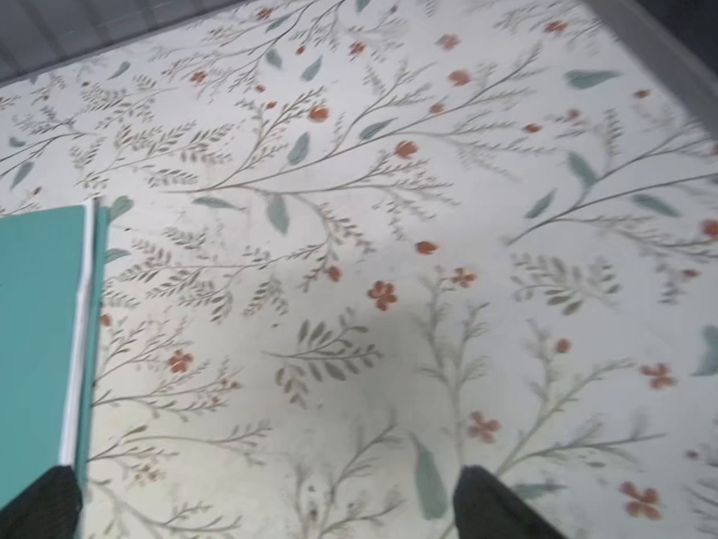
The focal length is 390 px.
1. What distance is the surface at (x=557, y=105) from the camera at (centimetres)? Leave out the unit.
29.8
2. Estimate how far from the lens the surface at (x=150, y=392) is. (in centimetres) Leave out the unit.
20.9
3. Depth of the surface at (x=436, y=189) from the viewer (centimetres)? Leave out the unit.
27.1
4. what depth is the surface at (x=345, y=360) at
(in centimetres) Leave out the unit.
22.0
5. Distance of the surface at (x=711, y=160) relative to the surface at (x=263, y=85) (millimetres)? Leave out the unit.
295
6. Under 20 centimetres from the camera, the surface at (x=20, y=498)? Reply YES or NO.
YES.
